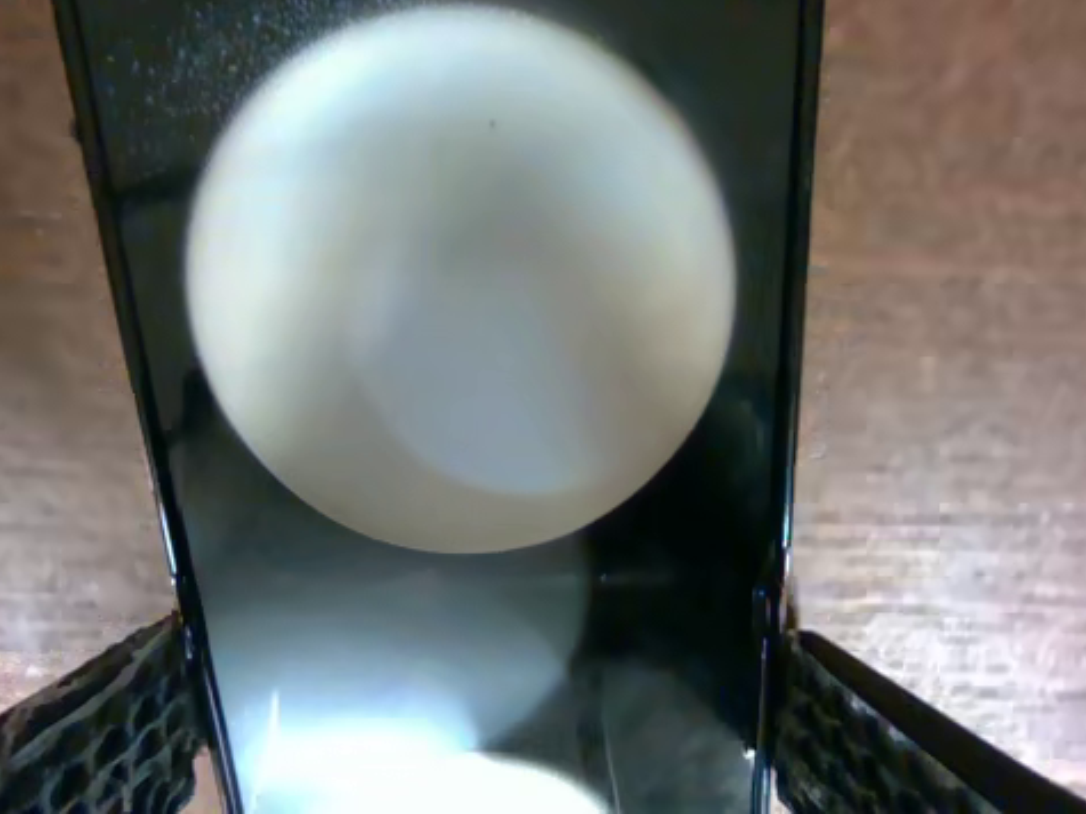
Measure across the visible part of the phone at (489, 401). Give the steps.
Actual size ≈ 7.7 cm
Edge pixels: (138, 401), (796, 401)
Size in pixels = 796 - 138 = 658 px
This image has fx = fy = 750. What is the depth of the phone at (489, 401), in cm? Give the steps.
Depth = focal length * actual size / size in pixels = 750 * 7.7 / 658 = 8.8 cm
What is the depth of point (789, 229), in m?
0.081
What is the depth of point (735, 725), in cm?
9.6
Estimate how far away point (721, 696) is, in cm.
9.5
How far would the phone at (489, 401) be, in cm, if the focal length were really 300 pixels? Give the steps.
Depth = focal length * actual size / size in pixels = 300 * 7.7 / 658 = 3.5 cm
